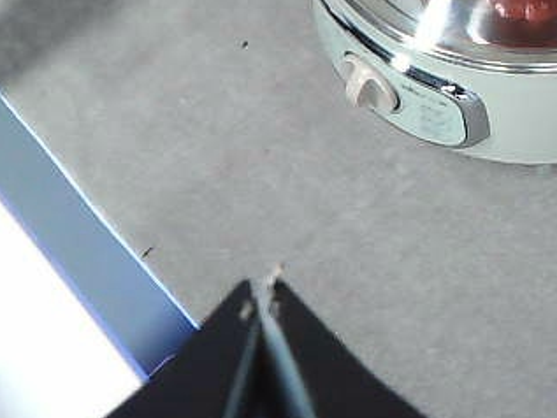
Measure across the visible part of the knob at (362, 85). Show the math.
Actual size ~ 3.7 cm
Endpoints: (341, 63), (389, 112)
Apparent size = sqrt((389 - 341)**2 + (112 - 63)**2) = 69 px
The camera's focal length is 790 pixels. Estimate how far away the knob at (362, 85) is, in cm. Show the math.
Distance = focal length * actual size / apparent size = 790 * 3.7 / 69 = 42.4 cm
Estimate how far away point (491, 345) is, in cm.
43.7
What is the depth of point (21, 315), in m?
0.509
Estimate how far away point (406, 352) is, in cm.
44.7
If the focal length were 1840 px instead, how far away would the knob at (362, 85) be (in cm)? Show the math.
Distance = focal length * actual size / apparent size = 1840 * 3.7 / 69 = 98.7 cm
